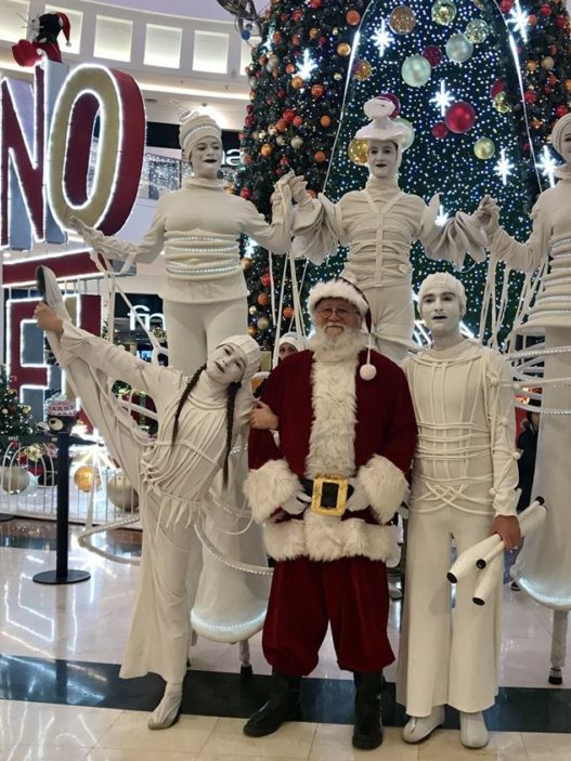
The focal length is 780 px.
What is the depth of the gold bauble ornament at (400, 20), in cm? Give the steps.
Opposite edges: (402, 5), (402, 35)
True size ≈ 21.5 cm
Apparent size = 35 - 5 = 30 px
Depth = focal length * true size / apparent size = 780 * 21.5 / 30 = 559.0 cm
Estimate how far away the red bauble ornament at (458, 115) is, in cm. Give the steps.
Opposite edges: (460, 101), (460, 134)
True size ≈ 23.5 cm
Apparent size = 134 - 101 = 33 px
Depth = focal length * true size / apparent size = 780 * 23.5 / 33 = 555.5 cm
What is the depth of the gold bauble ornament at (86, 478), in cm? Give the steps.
Opposite edges: (86, 464), (86, 492)
True size ≈ 26.2 cm
Apparent size = 492 - 464 = 28 px
Depth = focal length * true size / apparent size = 780 * 26.2 / 28 = 729.9 cm
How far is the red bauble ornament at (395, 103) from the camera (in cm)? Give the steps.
Opposite edges: (381, 93), (397, 117)
True size ≈ 20.6 cm
Apparent size = sqrt((397 - 381)^2 + (117 - 93)^2) = 29 px
Depth = focal length * true size / apparent size = 780 * 20.6 / 29 = 554.1 cm
